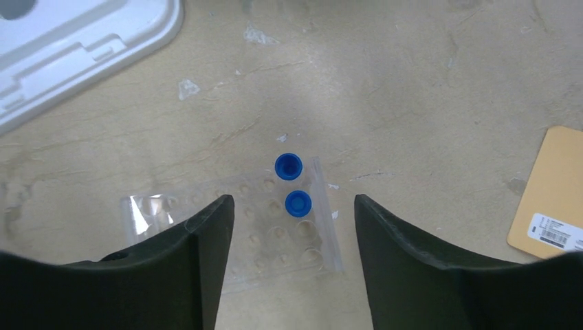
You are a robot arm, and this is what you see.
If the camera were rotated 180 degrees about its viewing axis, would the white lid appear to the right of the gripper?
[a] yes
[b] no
[a]
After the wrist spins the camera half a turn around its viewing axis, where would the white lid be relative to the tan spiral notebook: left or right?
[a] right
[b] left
[a]
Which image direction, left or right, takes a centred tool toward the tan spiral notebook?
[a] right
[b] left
[a]
